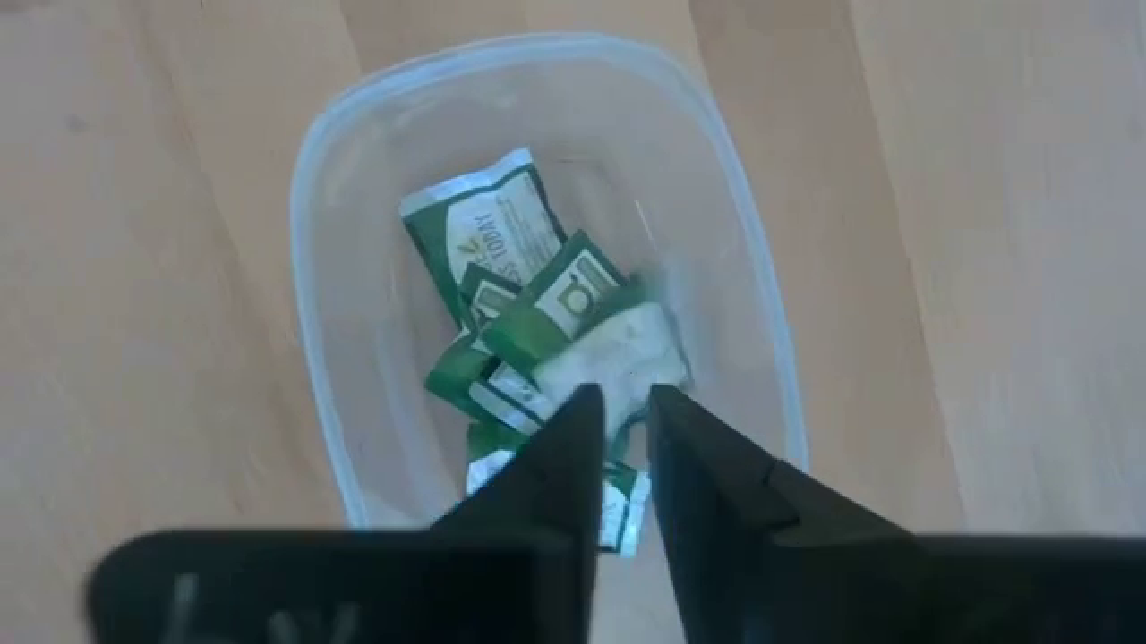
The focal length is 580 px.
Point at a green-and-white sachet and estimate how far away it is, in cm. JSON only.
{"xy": [478, 220], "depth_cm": 15.1}
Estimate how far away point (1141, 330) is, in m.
0.190
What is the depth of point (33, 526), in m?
0.153
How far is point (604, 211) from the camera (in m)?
0.165
